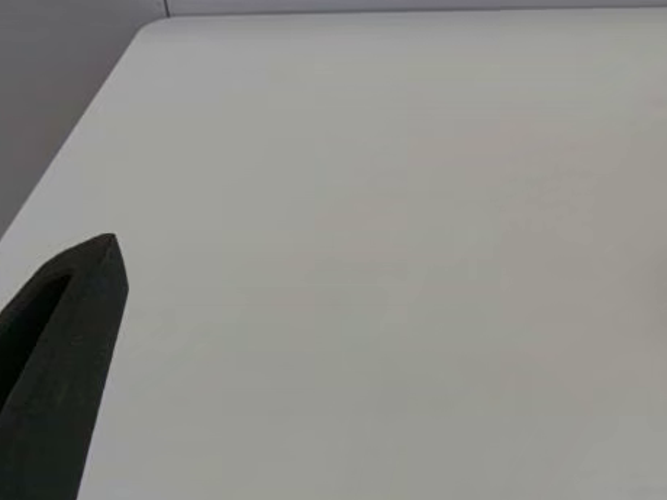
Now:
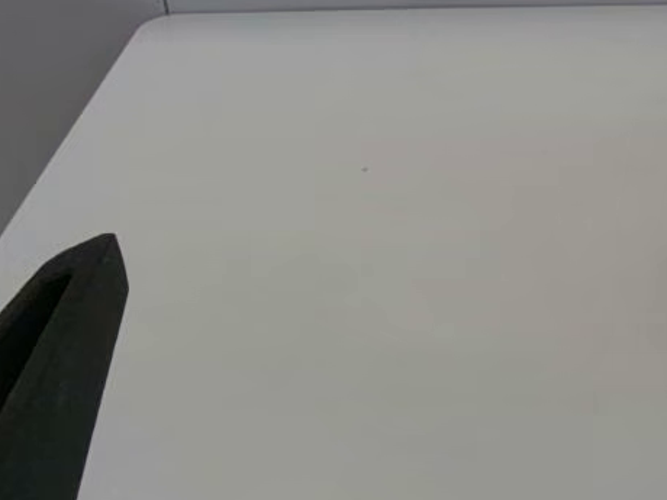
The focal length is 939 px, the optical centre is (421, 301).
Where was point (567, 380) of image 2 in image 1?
[567, 381]
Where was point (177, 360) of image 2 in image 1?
[178, 361]
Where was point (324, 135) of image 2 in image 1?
[324, 137]
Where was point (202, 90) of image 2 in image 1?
[202, 92]
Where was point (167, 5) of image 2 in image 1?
[168, 7]
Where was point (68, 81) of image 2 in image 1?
[69, 84]
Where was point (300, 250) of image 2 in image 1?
[301, 251]
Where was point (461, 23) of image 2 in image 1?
[461, 26]
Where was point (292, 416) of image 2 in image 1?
[292, 417]
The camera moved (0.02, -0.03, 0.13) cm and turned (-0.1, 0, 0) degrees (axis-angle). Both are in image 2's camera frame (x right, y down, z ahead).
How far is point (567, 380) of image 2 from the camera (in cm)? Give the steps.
Match in image 1: (567, 381)
Lens distortion: small
Corrected for the turn = (567, 381) rotated by (0.1, 0, 0) degrees = (567, 379)
Shift in y = 379 - 380 = -1 px, too small to triangulate
Estimated depth: about 40.9 cm
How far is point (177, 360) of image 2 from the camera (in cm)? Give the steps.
Match in image 1: (178, 361)
Lens distortion: small
Corrected for the turn = (178, 361) rotated by (0.1, 0, 0) degrees = (178, 359)
Shift in x = 178 - 177 = 1 px, too small to triangulate
Estimated depth: about 42.2 cm
